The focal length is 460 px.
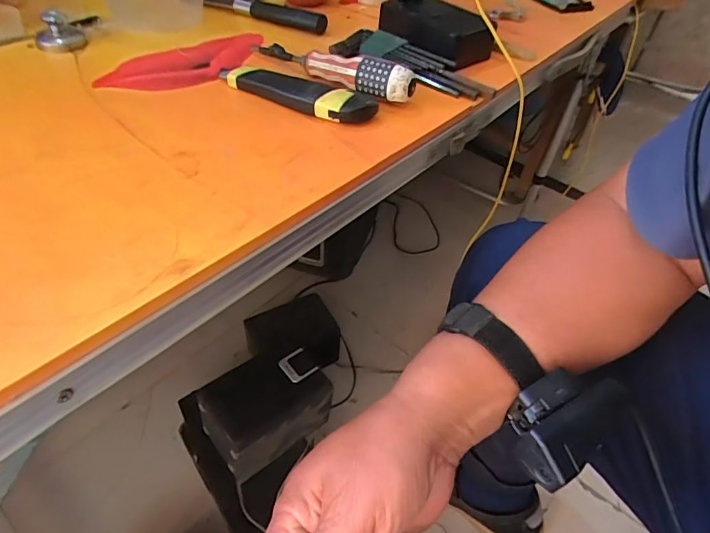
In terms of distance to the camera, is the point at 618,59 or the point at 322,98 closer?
the point at 322,98

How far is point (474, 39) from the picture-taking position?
478mm

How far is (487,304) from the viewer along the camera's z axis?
0.947 ft

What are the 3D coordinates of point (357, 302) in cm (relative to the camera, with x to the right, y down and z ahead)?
(0.6, 7.8, 98.0)

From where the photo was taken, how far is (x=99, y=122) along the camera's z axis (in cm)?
36.3

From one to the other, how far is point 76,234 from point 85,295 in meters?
0.052

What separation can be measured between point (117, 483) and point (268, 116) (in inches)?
23.82

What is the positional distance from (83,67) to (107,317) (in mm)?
331

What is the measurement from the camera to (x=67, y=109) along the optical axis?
37.1cm

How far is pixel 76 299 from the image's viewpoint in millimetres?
237

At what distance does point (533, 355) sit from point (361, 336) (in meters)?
0.713

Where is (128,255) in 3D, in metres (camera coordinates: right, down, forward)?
(-0.132, -0.006, 0.265)

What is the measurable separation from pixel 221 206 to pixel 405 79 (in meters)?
0.202

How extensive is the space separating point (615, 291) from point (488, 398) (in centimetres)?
10.5

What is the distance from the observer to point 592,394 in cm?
25.3

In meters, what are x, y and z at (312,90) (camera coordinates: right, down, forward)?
(-0.037, -0.152, 0.394)

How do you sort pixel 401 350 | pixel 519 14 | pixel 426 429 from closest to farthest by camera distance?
pixel 426 429, pixel 519 14, pixel 401 350

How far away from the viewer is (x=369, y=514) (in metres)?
0.219

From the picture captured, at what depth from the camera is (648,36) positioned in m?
1.469

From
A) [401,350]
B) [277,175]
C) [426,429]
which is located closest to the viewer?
[426,429]

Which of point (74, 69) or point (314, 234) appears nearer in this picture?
point (314, 234)

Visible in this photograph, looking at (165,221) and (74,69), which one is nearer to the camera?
(165,221)

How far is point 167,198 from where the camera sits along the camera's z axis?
0.302m
